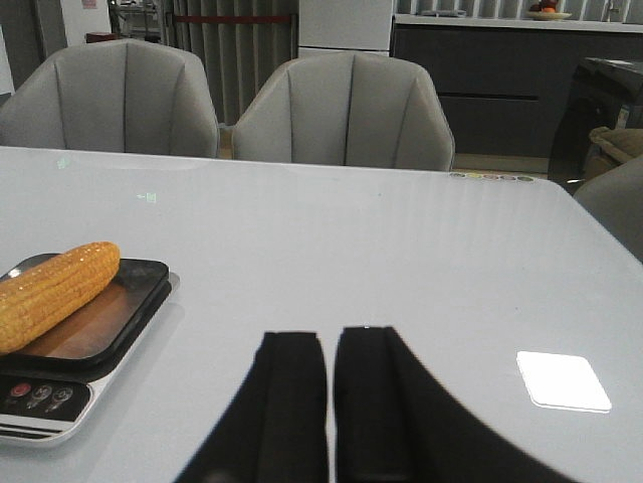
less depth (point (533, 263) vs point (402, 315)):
point (402, 315)
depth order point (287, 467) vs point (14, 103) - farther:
point (14, 103)
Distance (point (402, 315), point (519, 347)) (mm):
103
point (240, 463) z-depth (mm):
69
